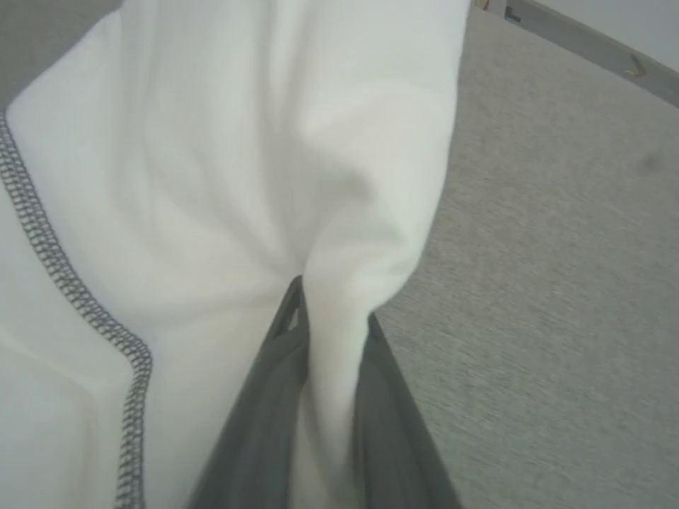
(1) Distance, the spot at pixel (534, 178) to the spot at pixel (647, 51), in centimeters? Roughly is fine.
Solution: about 95cm
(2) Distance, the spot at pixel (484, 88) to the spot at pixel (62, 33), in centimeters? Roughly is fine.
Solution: about 22cm
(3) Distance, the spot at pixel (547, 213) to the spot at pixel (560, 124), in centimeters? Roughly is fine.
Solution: about 6cm
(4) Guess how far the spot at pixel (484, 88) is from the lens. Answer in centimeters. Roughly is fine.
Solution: about 20cm
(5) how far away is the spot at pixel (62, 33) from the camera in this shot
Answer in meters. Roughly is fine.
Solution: about 0.16m
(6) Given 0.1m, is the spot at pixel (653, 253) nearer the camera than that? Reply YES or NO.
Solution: NO
